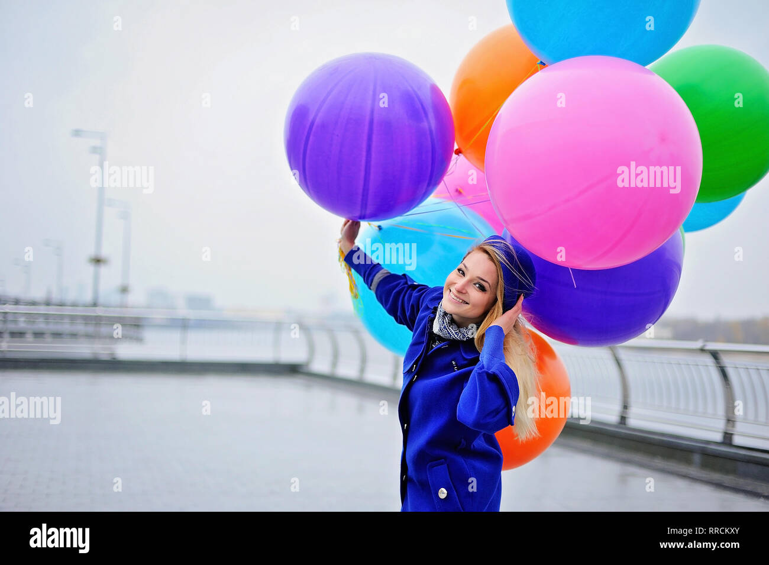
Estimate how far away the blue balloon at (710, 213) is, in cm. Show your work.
Edge pixels: (683, 231), (744, 193)
Physical span ≈ 36.0 cm
Span in pixels = √((744 − 683)² + (231 − 193)²) = 72 px
Focal length ≈ 640 px
Distance from the camera = focal length × physical span / span in pixels = 640 × 36.0 / 72 = 320.0 cm
